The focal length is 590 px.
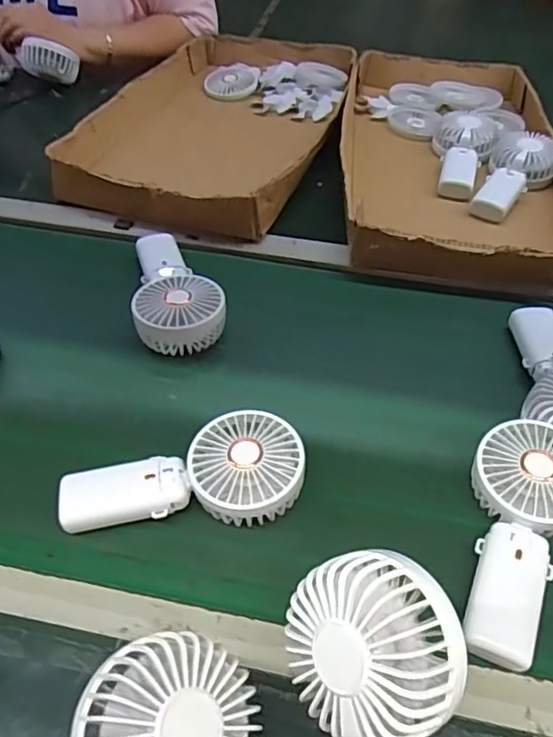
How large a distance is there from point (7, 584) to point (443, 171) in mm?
676

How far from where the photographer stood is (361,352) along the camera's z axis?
59.1cm

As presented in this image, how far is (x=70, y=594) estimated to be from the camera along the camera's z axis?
16.10 inches

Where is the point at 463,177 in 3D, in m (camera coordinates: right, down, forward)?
(0.243, -0.248, 0.761)

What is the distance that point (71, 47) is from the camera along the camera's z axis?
956 millimetres

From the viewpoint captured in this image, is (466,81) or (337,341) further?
(466,81)

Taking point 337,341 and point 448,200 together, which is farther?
point 448,200

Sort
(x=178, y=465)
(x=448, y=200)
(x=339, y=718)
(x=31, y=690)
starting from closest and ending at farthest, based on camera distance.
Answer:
(x=339, y=718) < (x=31, y=690) < (x=178, y=465) < (x=448, y=200)

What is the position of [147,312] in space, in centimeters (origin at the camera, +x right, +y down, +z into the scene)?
(-12.2, -5.3, 55.4)

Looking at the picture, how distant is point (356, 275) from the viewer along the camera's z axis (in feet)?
2.19

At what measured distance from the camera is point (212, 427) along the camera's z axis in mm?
470

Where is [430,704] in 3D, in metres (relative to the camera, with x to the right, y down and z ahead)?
(0.070, 0.152, 0.265)

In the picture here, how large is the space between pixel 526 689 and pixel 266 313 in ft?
1.29

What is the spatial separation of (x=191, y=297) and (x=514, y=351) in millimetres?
322

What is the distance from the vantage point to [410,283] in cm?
66.4

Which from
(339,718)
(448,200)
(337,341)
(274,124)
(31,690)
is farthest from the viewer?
(274,124)

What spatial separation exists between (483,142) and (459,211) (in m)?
0.14

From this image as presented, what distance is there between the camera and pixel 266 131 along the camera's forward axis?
0.86 metres

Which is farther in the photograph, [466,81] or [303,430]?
[466,81]

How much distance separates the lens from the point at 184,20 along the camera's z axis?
0.99m

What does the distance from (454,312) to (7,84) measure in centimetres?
81.7

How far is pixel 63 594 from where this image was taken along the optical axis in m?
0.41

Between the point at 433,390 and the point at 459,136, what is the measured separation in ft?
1.42
